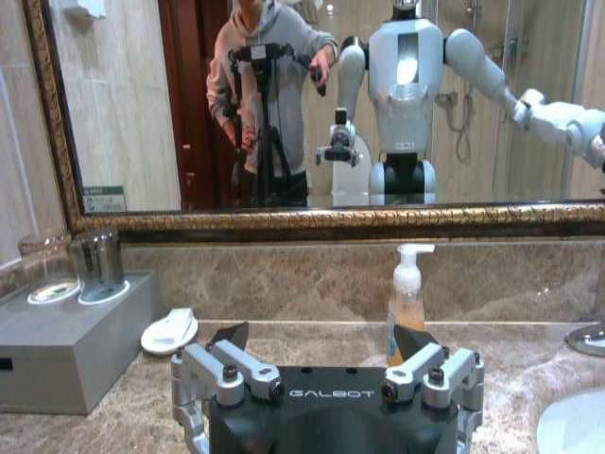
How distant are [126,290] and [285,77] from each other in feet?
3.206

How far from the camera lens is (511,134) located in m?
2.119

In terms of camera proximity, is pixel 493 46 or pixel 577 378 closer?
pixel 577 378

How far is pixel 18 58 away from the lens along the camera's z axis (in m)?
0.518

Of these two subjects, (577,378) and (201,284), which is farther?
(201,284)

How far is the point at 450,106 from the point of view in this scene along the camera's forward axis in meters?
2.057

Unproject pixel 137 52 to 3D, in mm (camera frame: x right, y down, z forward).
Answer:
(-475, -371, 853)

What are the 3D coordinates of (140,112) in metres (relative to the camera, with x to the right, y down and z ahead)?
(-0.471, -0.248, 0.862)

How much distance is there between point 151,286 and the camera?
0.527 m

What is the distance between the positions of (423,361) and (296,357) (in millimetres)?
356

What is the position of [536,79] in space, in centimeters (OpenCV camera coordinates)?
(146.8, -71.1, 193.7)

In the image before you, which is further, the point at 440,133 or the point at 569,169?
the point at 440,133

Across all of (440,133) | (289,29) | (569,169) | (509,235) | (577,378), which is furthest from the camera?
(440,133)

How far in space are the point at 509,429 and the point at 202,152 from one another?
157.6cm

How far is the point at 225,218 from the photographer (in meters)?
0.510

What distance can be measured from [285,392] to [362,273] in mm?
398

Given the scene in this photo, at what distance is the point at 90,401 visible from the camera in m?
0.394

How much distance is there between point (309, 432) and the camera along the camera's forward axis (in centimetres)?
10.0

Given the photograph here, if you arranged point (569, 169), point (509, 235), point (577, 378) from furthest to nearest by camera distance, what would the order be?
point (569, 169)
point (509, 235)
point (577, 378)

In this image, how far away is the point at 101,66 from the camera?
0.730 meters

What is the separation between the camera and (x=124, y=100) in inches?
31.53

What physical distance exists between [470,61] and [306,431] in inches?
43.35

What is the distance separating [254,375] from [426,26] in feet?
3.468
